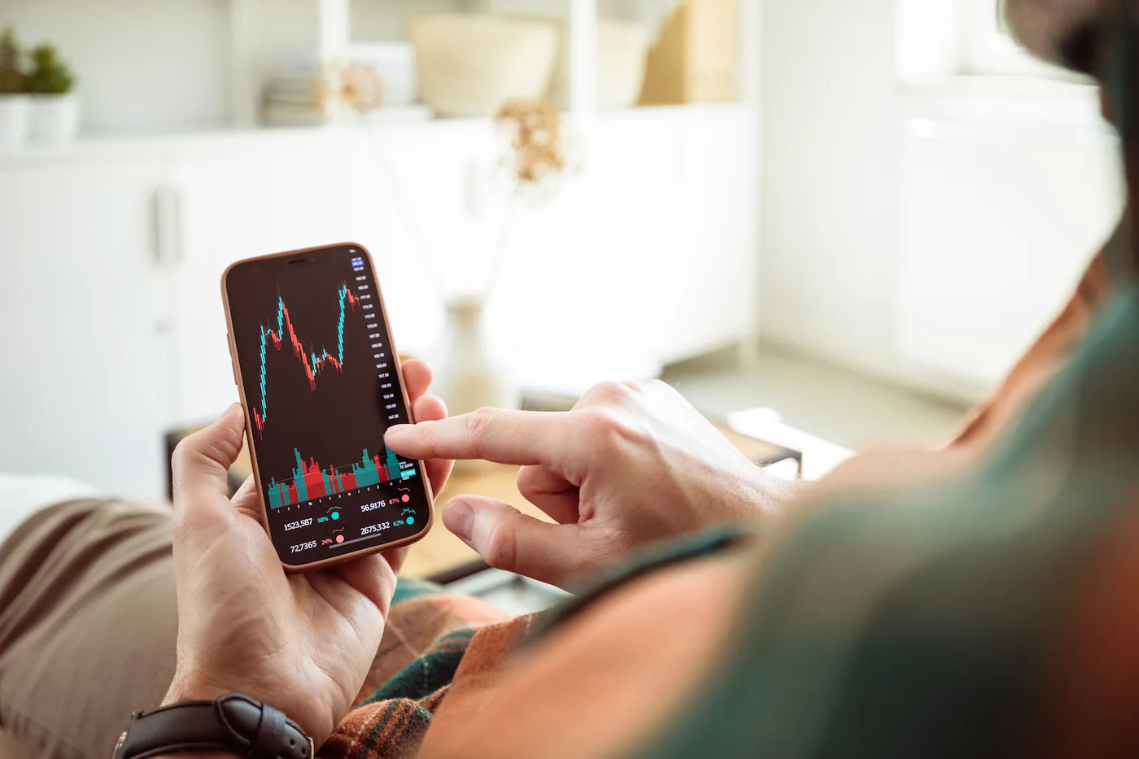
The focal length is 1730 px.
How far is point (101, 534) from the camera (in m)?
0.845
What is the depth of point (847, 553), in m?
0.506
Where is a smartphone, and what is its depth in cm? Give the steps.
Pixel: (324, 405)
Edge pixels: (292, 252), (353, 555)
Size in pixels = √((353 - 292)² + (555 - 252)²) = 309 px
Physical size ≈ 14.2 cm
Distance = focal length × physical size / size in pixels = 1730 × 14.2 / 309 = 79.5 cm
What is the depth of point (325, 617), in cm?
77.0
